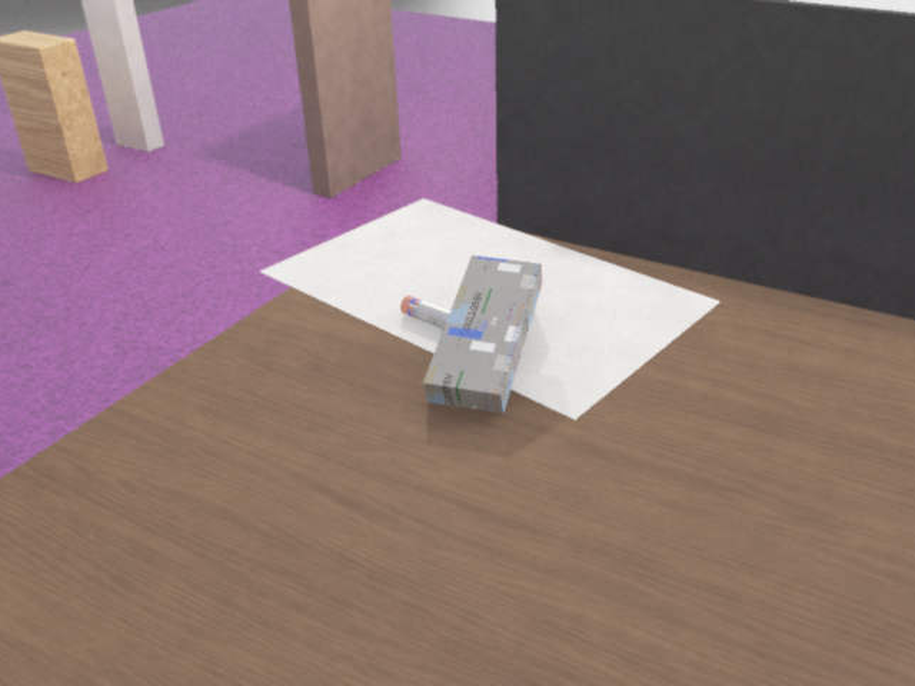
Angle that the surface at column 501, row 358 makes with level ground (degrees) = 19 degrees
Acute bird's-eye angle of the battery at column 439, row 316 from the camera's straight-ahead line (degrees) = 52 degrees
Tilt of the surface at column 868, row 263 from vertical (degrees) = 0 degrees
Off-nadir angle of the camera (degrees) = 58 degrees
